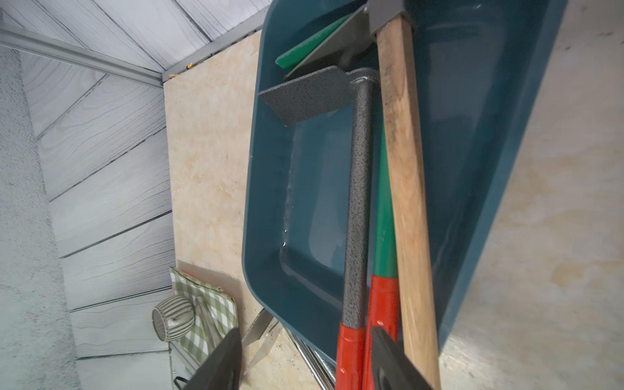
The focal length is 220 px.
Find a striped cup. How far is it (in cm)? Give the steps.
Pixel: (174, 317)
Edge pixels: (154, 329), (194, 306)
Size in pixels = √((194 - 154)² + (329 - 306)²) = 46 px
Physical size ≈ 11.2 cm
Distance from the camera = focal length × physical size / size in pixels = 220 × 11.2 / 46 = 53.6 cm
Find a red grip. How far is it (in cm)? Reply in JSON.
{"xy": [352, 354], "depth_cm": 19.1}
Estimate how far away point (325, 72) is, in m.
0.193
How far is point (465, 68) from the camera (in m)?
0.190
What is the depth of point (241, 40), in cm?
38.8
